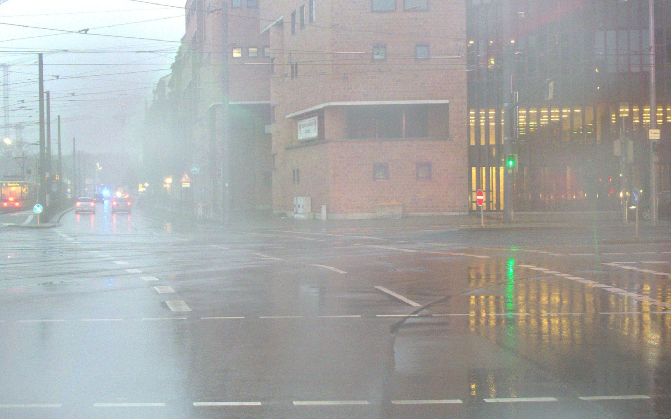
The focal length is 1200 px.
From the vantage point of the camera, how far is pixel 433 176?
6690 cm

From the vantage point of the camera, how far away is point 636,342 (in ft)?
139

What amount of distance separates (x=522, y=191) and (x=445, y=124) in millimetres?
11264

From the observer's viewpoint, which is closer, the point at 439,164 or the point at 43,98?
the point at 43,98

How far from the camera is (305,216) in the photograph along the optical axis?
2908 inches

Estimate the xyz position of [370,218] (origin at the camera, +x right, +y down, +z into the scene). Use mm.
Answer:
(2082, 704, 66779)

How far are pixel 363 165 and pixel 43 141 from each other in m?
18.3

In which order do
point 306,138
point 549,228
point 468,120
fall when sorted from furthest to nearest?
1. point 306,138
2. point 468,120
3. point 549,228

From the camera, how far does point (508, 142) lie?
218 ft

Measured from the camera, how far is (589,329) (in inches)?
1682

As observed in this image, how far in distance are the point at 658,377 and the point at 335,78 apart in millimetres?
31302

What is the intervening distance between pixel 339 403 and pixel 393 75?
59195 millimetres

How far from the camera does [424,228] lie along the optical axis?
6687 cm

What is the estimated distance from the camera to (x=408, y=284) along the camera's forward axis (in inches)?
2636

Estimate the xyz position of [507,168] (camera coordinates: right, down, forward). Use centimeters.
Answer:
(967, -201, 6634)

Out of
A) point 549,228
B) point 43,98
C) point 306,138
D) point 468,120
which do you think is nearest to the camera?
point 549,228

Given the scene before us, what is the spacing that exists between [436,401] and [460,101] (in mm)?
58782

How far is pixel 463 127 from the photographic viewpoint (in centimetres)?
6666

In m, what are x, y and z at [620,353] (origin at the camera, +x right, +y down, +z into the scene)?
(10.14, 5.21, 42.35)

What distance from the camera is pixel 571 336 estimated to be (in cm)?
4281

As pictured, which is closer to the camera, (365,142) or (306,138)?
(365,142)

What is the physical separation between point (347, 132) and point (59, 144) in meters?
17.9

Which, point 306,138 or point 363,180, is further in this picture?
point 306,138
